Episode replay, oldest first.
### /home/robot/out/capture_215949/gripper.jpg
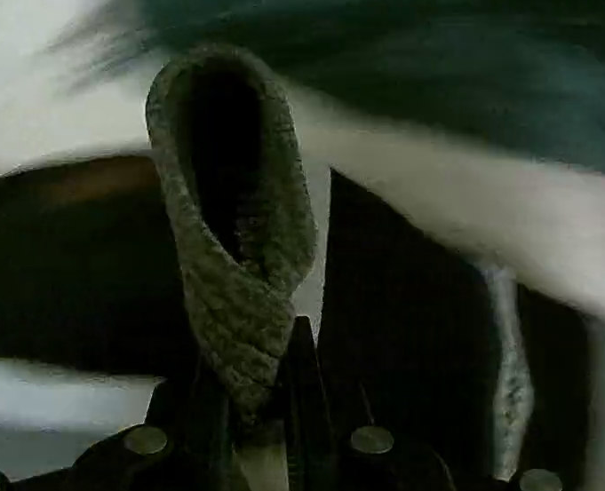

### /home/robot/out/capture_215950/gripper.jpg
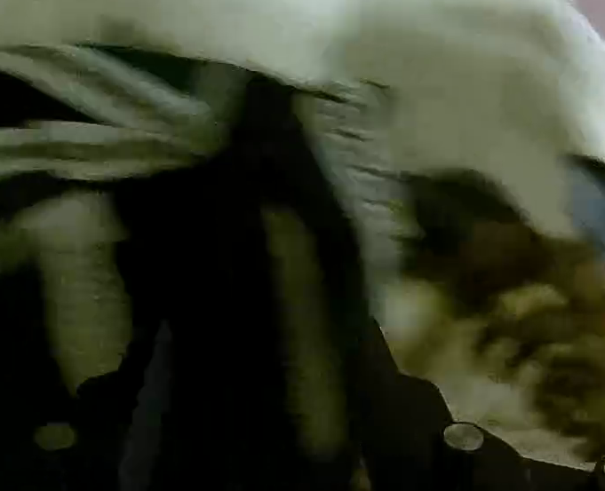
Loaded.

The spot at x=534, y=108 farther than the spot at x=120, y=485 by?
Roughly 11.6 cm.
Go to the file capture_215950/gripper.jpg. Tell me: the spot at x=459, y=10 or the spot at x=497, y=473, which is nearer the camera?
The spot at x=497, y=473 is closer to the camera.
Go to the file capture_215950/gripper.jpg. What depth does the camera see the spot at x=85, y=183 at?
Around 19.3 cm.
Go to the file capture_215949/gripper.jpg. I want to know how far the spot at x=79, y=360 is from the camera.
It's about 21.7 cm away.
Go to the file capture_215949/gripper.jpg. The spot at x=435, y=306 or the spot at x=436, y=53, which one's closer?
Pretty sure it's the spot at x=435, y=306.
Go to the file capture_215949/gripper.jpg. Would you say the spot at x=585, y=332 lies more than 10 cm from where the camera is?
yep
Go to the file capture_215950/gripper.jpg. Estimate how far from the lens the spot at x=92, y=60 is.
Around 19.9 cm.
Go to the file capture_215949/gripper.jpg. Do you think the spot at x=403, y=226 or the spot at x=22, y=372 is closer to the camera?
The spot at x=22, y=372 is the nearer one.
